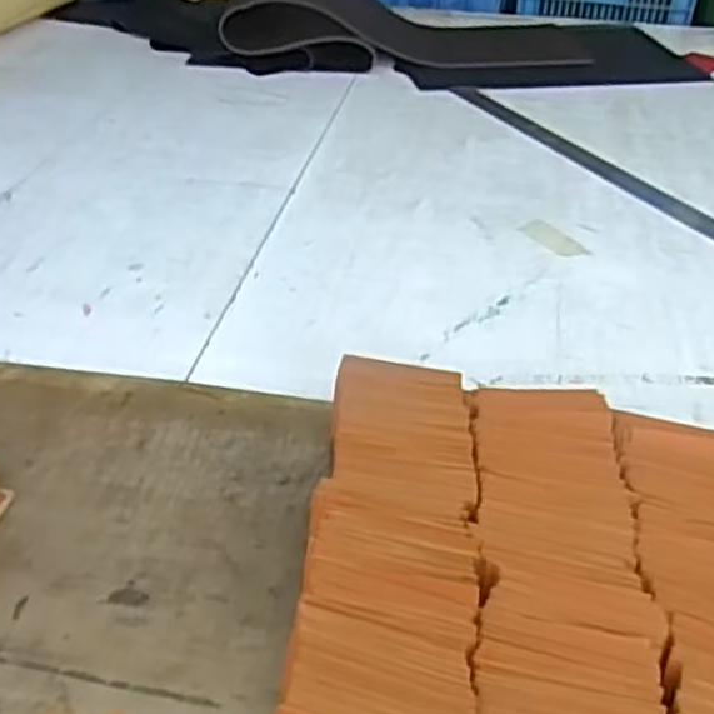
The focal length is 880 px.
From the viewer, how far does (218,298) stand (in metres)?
0.786

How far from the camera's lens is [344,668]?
0.387 meters

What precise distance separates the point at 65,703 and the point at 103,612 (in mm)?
57

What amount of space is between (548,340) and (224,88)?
69.4cm

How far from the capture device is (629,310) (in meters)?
0.786

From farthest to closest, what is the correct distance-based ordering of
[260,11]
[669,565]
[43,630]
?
[260,11]
[43,630]
[669,565]

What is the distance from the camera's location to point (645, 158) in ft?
3.521

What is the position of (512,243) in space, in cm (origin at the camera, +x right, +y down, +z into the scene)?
(16.0, -11.7, 89.8)

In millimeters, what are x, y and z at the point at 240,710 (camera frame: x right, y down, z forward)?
(-59, 180, 456)

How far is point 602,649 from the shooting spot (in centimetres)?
40.7

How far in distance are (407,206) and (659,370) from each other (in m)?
0.348

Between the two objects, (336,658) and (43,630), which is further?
(43,630)

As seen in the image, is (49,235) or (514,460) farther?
(49,235)

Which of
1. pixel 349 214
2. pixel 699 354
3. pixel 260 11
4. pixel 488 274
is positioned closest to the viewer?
pixel 699 354

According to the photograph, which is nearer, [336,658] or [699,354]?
[336,658]

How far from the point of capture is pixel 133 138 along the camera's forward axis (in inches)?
42.36

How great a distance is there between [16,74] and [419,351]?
2.880 ft

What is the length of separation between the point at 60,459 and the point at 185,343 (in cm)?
16.3

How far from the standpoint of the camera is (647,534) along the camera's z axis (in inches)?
18.22

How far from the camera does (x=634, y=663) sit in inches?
15.78

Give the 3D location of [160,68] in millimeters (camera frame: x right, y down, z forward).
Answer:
(-291, -428, 1283)

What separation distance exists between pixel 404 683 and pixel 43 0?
4.621ft

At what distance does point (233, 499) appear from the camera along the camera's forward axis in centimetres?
57.4
